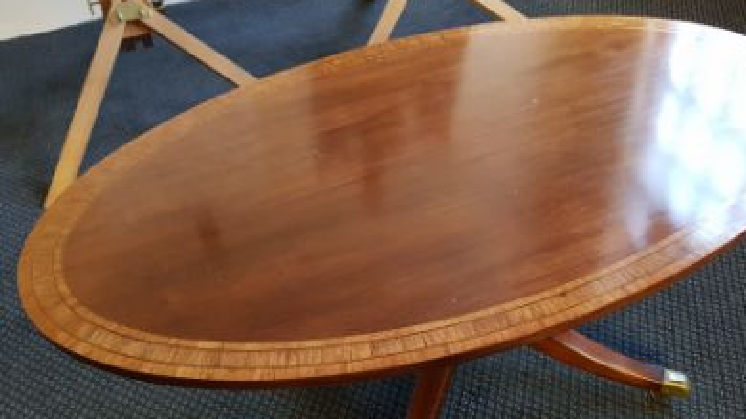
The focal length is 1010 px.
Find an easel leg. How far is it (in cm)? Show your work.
Position in the image: (87, 108)
Edge pixels: (46, 205), (117, 22)
Size in the image = sqrt((117 - 46)**2 + (205 - 22)**2) = 196 px
True size ~ 38.8 cm
Distance from the camera = focal length * true size / size in the image = 1010 * 38.8 / 196 = 199.9 cm
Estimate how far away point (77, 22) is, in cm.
246.9
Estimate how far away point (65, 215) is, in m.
1.388
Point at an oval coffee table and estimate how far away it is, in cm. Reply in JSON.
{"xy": [421, 213], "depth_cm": 135.7}
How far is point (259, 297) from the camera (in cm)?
127.6
